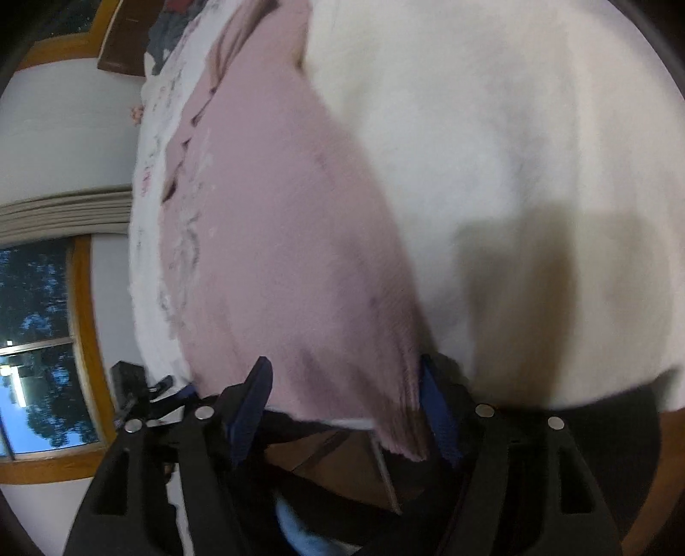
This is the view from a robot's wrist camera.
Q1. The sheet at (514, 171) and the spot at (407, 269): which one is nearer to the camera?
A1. The sheet at (514, 171).

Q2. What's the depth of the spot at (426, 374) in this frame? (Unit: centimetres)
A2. 10 cm.

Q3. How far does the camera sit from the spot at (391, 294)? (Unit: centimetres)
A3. 12 cm.

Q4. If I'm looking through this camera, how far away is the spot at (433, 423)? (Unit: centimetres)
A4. 9 cm.

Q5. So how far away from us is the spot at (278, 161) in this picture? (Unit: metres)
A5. 0.15 m.

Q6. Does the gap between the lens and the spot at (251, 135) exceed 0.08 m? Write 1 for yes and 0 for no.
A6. 1

